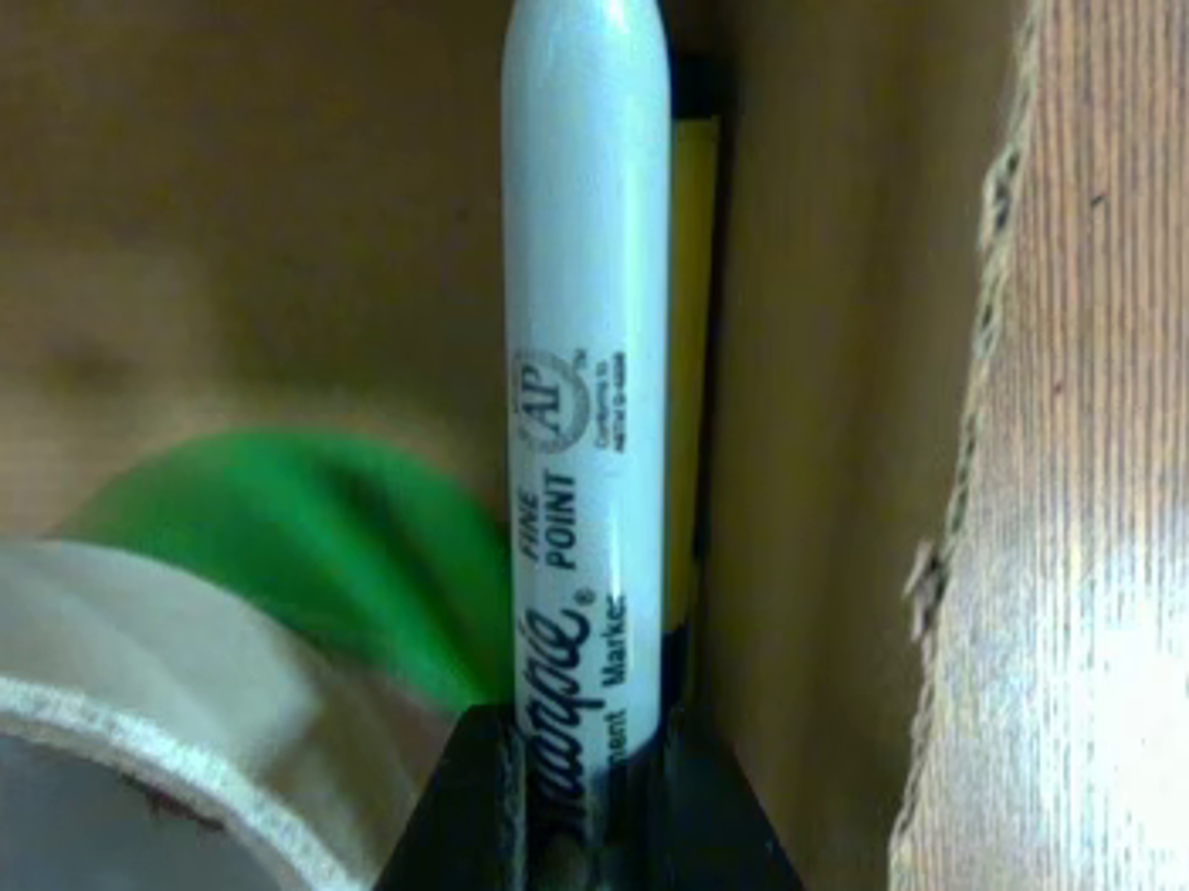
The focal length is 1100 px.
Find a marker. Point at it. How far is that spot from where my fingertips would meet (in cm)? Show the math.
Where the fingertips would meet: at (596, 765), depth ≈ 9.5 cm
Marker: at (584, 99), depth ≈ 7.3 cm
Ahead = object depth − fingertip depth = 7.3 − 9.5 = -2.2 cm
Right of the fingertips ≈ -0.1 cm
Down from the fingertips ≈ -5.2 cm
Distance = √(ahead² + right² + down²) = √((-2.2)² + (-0.1)² + (-5.2)²) = 5.6 cm
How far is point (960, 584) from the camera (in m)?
0.189
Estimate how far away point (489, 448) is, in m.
0.175
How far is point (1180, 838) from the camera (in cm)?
21.4
